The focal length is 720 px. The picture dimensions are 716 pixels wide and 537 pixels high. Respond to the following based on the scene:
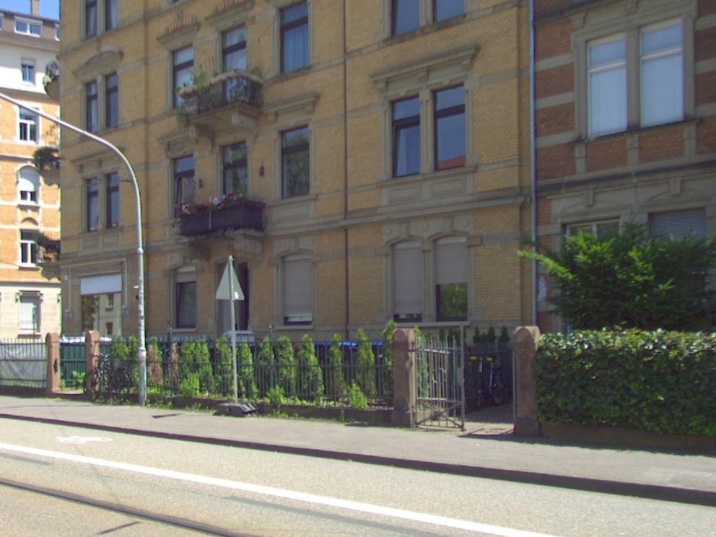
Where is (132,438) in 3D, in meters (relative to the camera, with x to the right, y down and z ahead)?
(-3.89, 2.85, 11.89)

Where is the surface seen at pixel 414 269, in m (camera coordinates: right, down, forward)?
(1.37, 0.04, 18.86)

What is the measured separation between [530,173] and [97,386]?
36.1ft

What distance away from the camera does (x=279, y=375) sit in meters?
13.9

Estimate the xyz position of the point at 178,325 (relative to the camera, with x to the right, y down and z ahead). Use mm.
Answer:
(-6062, 1841, 23706)

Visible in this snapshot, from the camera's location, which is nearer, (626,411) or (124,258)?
(626,411)

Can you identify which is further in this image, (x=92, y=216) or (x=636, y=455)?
(x=92, y=216)

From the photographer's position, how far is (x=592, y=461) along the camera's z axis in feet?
32.1

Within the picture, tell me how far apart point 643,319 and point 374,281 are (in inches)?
317

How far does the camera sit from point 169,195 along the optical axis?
2401 cm

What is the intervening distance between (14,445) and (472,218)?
11480 mm

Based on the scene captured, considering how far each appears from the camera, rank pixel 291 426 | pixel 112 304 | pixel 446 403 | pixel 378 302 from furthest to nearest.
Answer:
pixel 112 304
pixel 378 302
pixel 446 403
pixel 291 426

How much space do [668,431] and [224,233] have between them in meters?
14.0

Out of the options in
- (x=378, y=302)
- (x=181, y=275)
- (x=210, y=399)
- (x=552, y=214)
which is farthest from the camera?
(x=181, y=275)

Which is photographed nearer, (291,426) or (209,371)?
(291,426)

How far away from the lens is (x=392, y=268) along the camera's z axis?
19201mm

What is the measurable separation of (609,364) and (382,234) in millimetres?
9517

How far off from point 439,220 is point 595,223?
343 centimetres

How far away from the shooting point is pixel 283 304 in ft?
69.4

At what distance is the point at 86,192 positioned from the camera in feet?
86.8

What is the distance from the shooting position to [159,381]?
52.1ft

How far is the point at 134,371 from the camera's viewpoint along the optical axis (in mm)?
16030

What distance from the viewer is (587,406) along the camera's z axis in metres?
10.3
